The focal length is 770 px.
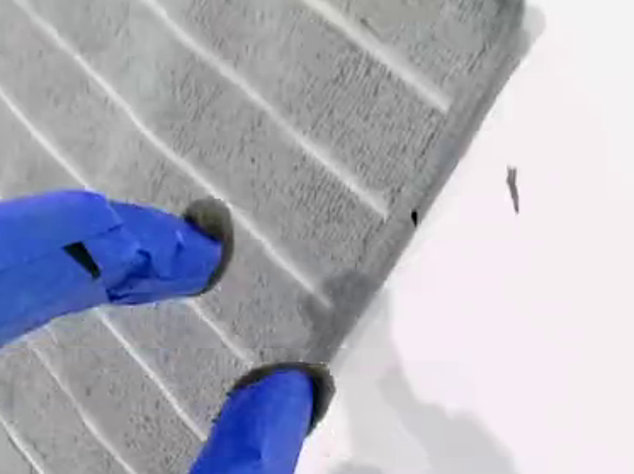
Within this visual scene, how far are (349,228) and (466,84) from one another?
0.040m

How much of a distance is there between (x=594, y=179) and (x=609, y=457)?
0.054 metres

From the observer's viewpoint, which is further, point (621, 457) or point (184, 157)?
point (184, 157)

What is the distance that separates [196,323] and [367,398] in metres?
0.052

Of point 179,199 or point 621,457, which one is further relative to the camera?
point 179,199

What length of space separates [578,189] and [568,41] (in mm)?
30

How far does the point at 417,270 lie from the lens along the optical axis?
164 mm

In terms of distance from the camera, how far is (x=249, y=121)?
188mm

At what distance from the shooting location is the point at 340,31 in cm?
17.6

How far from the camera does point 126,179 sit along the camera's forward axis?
0.208 m

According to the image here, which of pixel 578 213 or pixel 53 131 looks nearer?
pixel 578 213

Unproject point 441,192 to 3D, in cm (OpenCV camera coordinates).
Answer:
(2.6, -0.9, 16.3)

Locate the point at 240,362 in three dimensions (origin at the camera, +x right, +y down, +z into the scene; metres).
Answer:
(-0.019, 0.030, 0.185)

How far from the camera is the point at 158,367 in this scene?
200 millimetres

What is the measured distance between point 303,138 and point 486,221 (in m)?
0.048

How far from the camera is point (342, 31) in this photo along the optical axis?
17.6cm

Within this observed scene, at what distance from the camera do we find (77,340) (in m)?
0.216

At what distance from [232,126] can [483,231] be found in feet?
0.227

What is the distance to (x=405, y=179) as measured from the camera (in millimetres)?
167

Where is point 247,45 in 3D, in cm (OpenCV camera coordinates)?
(-1.7, -4.6, 19.0)

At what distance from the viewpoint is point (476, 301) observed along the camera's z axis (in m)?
0.158
